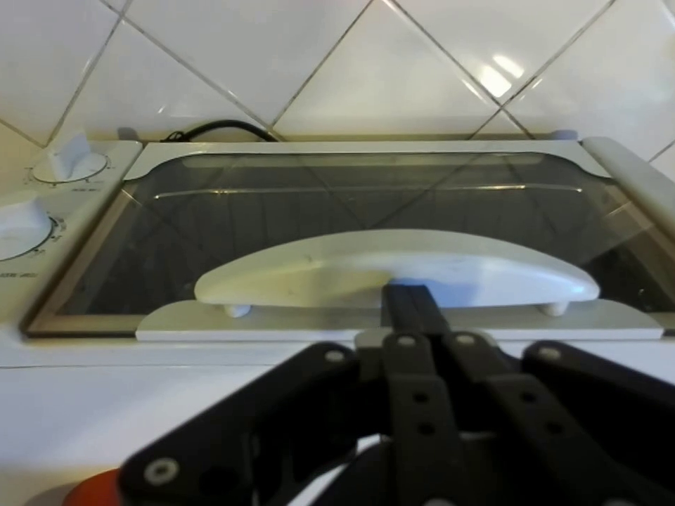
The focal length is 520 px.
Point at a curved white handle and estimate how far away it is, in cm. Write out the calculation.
Location: (328, 271)
Endpoints: (207, 273), (584, 272)
Span in pixels = sqrt((584 - 207)^2 + (273 - 272)^2) = 377 px
Real span ≈ 13.8 cm
Distance = focal length * real span / span in pixels = 520 * 13.8 / 377 = 19.0 cm
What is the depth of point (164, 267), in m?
0.241
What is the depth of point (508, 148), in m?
0.323
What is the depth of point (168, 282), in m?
0.232
